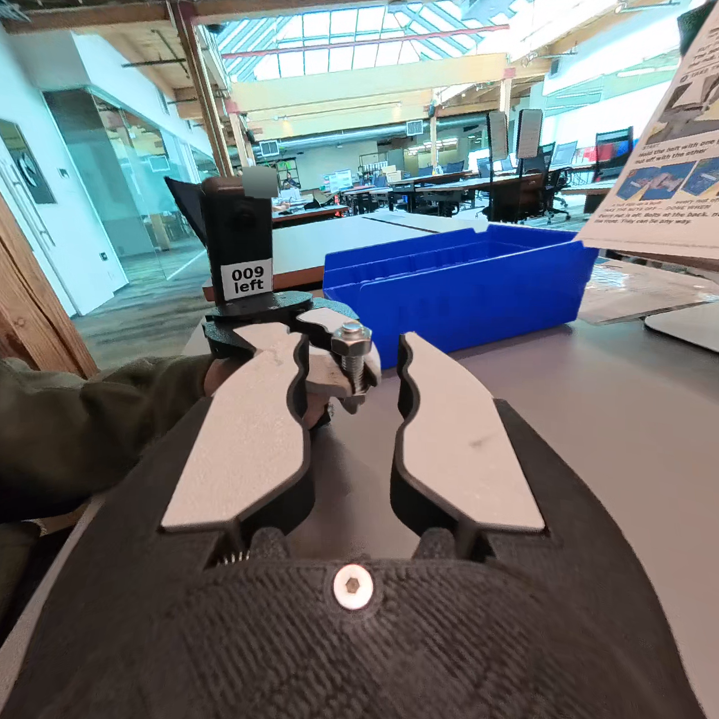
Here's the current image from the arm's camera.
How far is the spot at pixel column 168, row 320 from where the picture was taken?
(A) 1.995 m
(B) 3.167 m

(B) 3.167 m

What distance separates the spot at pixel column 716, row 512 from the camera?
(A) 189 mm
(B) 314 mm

(A) 189 mm

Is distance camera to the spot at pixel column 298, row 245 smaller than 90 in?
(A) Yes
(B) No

(A) Yes

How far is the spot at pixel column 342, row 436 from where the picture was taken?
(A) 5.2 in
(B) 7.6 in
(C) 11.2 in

(C) 11.2 in

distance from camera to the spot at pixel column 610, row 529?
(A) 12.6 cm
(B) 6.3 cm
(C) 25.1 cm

(B) 6.3 cm

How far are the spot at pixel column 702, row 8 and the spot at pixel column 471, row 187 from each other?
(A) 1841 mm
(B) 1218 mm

(A) 1841 mm

